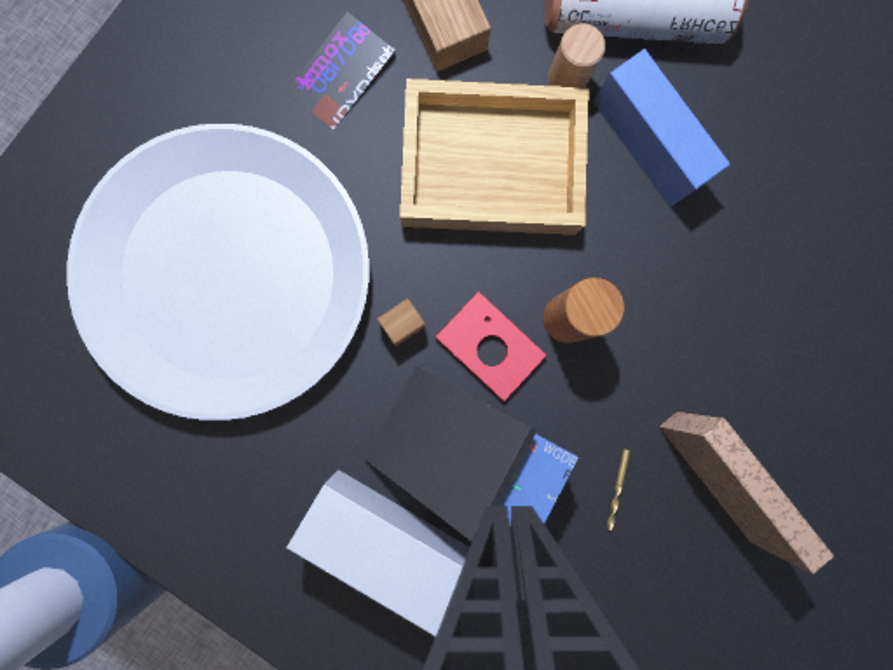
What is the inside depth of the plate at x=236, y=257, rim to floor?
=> 0.8 inches
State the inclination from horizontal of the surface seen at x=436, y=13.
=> 0 degrees
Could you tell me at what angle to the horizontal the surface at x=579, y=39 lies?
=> 0 degrees
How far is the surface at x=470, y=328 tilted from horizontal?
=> 0 degrees
